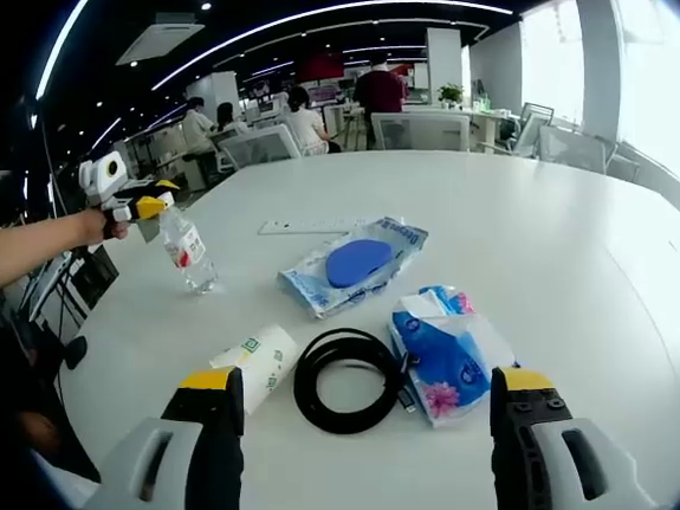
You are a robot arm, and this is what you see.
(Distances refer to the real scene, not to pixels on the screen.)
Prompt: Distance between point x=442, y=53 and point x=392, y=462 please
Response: Around 435.9 centimetres

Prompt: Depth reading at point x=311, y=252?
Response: Around 42.7 centimetres

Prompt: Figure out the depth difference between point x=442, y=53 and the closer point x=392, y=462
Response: Around 248.2 centimetres

